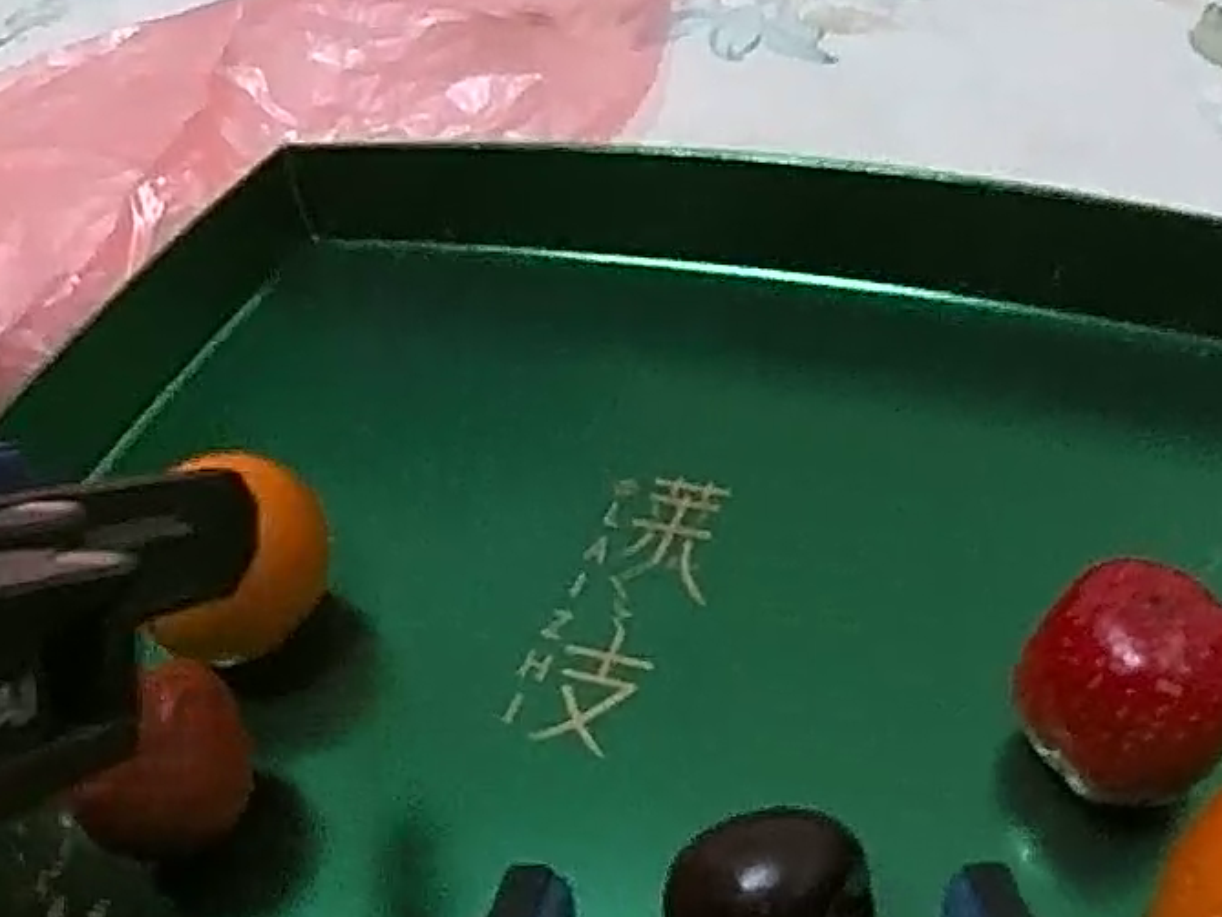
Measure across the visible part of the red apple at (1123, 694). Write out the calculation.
True span ≈ 3.3 cm
Edges: (1052, 766), (1219, 600)
Span in the image = sqrt((1219 - 1052)^2 + (766 - 600)^2) = 235 px
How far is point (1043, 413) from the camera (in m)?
0.222
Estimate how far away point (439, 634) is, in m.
0.195
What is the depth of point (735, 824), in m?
0.140
